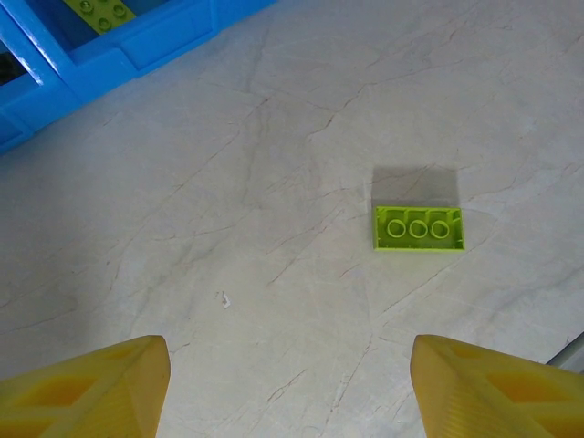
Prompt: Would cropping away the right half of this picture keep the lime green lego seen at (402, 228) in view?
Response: no

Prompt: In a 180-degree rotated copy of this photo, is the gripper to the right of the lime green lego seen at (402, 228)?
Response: yes

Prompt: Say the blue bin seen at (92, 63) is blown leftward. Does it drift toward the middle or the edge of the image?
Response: the edge

